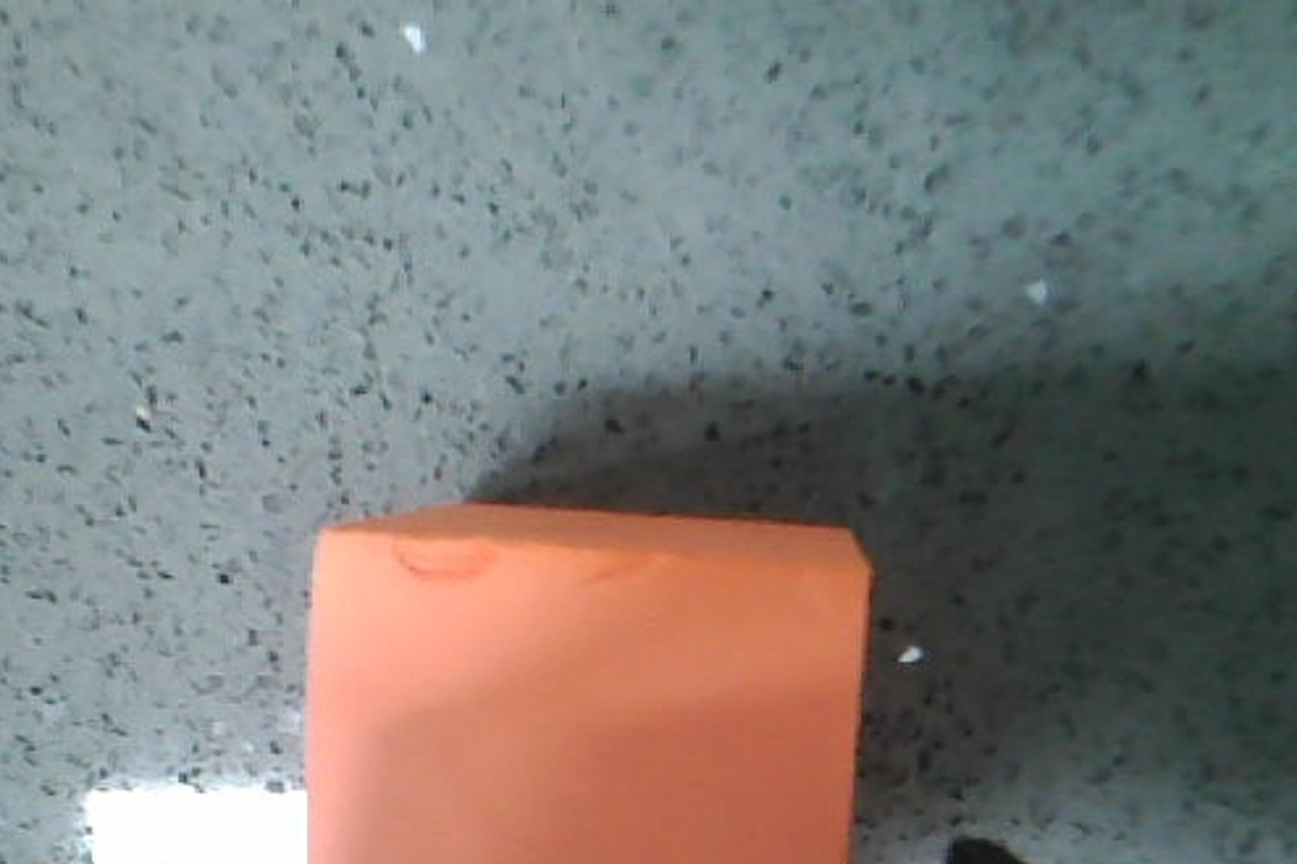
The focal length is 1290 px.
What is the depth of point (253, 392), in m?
0.20
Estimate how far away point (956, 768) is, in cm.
19.0
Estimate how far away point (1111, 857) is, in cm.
18.8
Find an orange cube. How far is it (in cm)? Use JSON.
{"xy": [586, 715], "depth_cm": 13.9}
